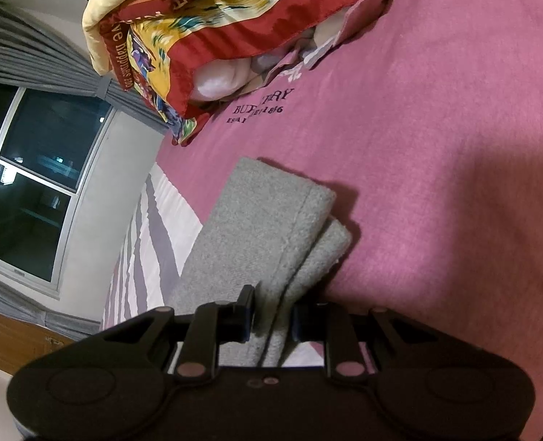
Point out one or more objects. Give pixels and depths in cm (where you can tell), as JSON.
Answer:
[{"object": "bedspread", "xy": [441, 164], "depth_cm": 9.6}, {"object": "pants", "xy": [275, 229]}]

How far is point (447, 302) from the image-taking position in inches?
3.05

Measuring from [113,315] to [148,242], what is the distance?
1.435ft

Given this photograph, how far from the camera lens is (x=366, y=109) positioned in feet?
0.478

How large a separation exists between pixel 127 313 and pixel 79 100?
1.872 metres

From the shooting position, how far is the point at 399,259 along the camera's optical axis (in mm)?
101

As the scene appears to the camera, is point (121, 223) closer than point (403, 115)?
No

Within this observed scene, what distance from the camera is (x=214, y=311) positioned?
8.9 cm

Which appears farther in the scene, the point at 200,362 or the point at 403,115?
the point at 403,115

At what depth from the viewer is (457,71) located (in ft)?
0.311

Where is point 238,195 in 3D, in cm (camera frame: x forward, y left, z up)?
(18.8, 2.3, 1.8)

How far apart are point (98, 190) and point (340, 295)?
206.9cm

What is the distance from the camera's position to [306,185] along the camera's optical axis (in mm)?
136

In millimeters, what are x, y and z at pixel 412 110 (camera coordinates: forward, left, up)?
(115, -71, 56)

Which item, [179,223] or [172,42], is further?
[179,223]

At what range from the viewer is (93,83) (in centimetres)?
141.2

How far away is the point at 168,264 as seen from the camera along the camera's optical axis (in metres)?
0.346

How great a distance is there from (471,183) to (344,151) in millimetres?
81
